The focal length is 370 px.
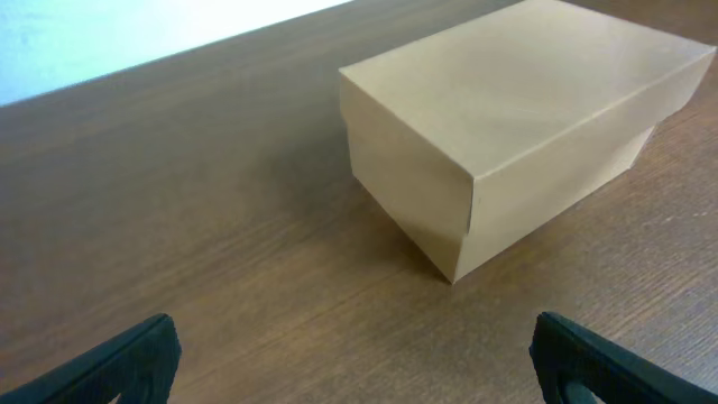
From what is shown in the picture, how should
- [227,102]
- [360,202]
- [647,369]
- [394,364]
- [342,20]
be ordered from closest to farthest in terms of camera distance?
[647,369] < [394,364] < [360,202] < [227,102] < [342,20]

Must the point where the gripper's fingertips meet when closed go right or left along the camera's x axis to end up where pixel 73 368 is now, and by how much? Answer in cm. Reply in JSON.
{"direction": "left", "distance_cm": 5.1}

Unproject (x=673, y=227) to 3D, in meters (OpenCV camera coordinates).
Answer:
(0.229, 0.018, 0.262)

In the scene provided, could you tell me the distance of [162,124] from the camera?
41.3cm

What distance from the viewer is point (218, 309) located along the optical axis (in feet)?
0.82

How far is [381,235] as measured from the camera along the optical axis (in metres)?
0.28

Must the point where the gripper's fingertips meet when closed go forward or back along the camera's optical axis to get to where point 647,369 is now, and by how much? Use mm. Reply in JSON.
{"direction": "back", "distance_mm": 31}

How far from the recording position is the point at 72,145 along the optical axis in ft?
1.31

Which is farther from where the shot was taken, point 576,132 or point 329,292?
point 329,292

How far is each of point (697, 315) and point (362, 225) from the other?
0.722 feet

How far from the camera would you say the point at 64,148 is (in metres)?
0.40

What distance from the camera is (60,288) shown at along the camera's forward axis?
27.3 cm

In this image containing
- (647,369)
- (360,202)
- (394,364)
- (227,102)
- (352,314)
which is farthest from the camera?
(227,102)

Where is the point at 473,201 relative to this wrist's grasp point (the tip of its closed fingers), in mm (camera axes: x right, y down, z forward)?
(58, -34, 86)

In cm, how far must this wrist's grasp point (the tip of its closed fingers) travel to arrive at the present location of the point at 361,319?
14.7

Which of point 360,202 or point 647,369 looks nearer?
point 647,369

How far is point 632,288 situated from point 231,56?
0.52 m

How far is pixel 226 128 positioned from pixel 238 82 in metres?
0.10

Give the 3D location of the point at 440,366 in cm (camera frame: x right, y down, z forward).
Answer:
(4.8, 9.6, 21.3)

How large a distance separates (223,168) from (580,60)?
303 mm

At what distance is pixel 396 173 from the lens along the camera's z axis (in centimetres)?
24.4

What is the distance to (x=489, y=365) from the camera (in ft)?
0.69

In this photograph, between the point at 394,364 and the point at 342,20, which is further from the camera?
the point at 342,20

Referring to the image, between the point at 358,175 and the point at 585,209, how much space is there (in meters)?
0.18

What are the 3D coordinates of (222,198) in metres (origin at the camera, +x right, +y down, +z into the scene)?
(-0.121, -0.004, 0.322)

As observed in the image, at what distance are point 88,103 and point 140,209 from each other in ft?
0.80

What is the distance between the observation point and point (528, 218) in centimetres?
24.2
